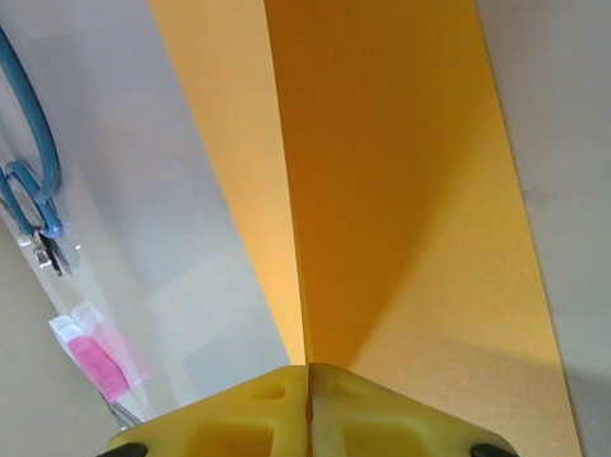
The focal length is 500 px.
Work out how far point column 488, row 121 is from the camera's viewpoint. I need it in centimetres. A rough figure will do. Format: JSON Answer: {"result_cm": 8}
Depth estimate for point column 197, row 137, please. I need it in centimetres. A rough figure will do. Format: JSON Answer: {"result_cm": 16}
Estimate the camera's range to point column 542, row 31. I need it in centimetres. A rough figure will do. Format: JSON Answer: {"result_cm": 7}
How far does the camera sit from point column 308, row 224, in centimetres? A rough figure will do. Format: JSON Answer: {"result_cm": 12}
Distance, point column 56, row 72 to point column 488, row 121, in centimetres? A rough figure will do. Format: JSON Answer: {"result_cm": 22}
